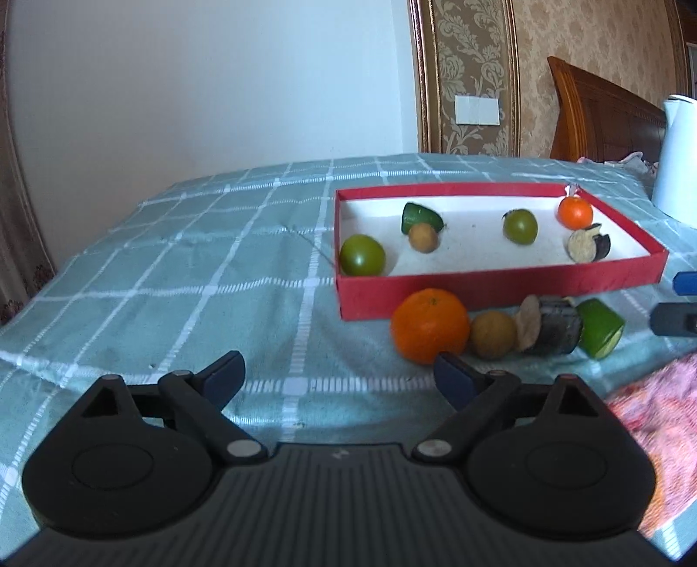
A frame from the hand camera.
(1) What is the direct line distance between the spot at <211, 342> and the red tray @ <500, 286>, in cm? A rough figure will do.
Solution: 20 cm
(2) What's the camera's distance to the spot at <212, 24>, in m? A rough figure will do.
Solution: 0.63 m
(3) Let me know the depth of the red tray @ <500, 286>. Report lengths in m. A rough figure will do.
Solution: 0.20 m
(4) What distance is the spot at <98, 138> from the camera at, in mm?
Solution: 677 mm
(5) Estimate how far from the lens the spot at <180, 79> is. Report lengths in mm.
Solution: 681 mm
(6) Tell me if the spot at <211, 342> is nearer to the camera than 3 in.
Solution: no
